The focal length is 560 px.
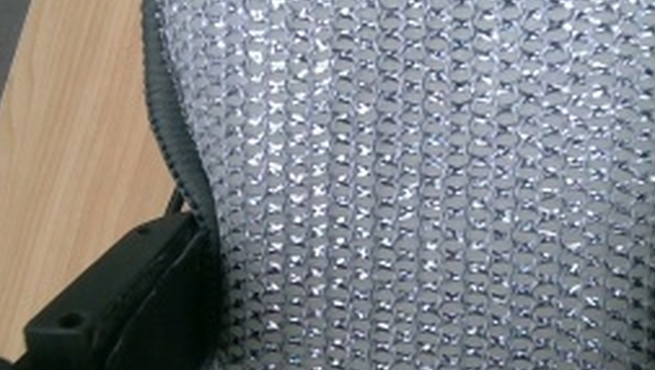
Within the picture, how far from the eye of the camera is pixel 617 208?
76mm

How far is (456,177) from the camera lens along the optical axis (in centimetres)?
7.7

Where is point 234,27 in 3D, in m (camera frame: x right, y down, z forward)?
(-0.013, -0.022, 0.080)

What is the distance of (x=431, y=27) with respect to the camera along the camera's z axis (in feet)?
0.25

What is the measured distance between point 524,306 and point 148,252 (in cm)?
5.2

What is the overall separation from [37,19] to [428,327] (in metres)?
0.38

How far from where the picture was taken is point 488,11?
7.5cm

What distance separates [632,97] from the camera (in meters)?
0.07

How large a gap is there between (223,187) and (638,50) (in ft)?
0.20

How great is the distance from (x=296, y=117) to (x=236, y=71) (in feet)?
0.04

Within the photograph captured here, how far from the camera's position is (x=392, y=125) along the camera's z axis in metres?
0.08

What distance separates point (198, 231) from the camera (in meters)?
0.09

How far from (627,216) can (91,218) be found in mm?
322

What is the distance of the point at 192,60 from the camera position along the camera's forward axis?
0.08 meters

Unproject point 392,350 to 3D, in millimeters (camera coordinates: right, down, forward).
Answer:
(9, 23, 78)

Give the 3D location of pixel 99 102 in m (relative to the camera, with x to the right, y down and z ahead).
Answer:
(-0.135, -0.049, 0.348)

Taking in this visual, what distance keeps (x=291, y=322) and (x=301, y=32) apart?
4.1cm

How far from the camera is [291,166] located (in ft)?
0.26
